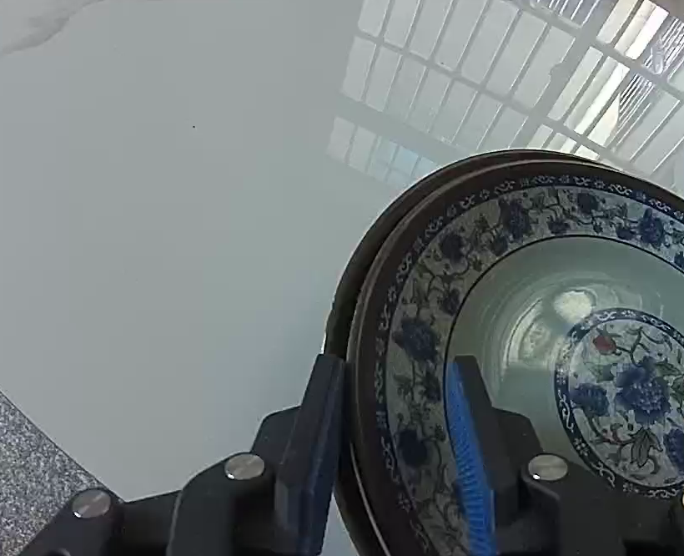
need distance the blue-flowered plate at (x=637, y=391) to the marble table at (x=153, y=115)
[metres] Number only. 0.210
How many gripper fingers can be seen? Two fingers
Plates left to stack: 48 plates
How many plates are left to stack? There are 48 plates left to stack.
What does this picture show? A gripper with dark fingers is at the edge of stacked dishes with a blue floral pattern, on a glossy white surface.
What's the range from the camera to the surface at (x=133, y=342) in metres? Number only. 0.151
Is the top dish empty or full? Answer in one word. Empty
